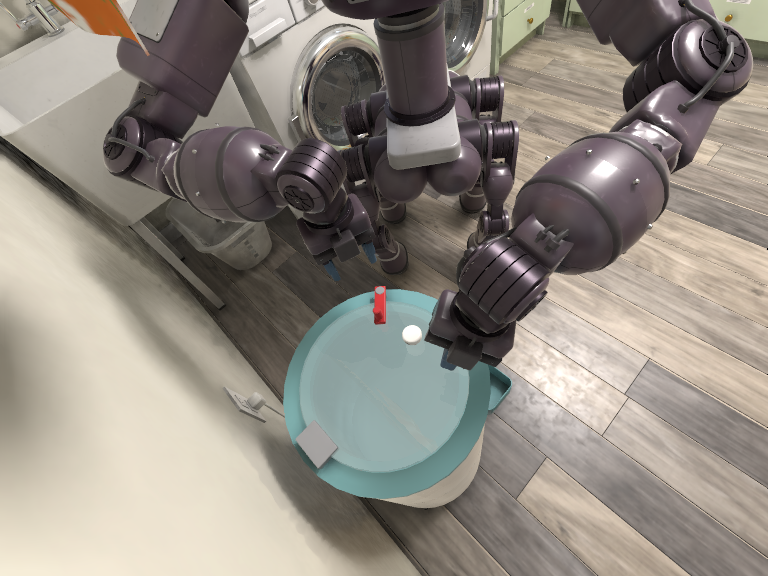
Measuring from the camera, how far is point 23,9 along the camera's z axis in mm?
1126

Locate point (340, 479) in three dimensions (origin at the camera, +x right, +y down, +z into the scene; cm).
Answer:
(-6.3, 27.9, 53.5)

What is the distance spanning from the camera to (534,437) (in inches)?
41.78

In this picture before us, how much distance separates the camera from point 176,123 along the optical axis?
590 millimetres

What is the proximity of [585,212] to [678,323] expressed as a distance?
1110 millimetres

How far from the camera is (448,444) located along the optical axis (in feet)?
1.741

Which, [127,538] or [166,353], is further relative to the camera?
[166,353]

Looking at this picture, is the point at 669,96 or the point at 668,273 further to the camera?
the point at 668,273

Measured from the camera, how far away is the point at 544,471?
1013 millimetres

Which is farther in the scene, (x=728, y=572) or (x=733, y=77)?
(x=728, y=572)

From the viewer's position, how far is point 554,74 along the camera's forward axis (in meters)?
1.938

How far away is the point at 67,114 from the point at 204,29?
0.571 m

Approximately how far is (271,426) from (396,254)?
696 millimetres

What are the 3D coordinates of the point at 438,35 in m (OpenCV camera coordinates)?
(0.123, -0.570, 0.827)

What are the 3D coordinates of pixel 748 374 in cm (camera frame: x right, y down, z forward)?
(103.2, 24.5, 103.8)

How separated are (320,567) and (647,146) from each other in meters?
0.636

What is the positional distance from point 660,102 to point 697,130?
5.0 cm

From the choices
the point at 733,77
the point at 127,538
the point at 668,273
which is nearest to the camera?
the point at 127,538

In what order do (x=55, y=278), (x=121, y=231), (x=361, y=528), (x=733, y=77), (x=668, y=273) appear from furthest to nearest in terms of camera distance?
(x=121, y=231) > (x=668, y=273) > (x=361, y=528) > (x=55, y=278) > (x=733, y=77)

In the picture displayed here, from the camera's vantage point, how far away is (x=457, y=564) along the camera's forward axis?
0.943 metres

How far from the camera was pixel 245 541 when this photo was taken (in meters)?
0.397

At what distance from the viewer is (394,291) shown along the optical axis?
0.687 meters

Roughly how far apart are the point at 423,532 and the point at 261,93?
1.401m
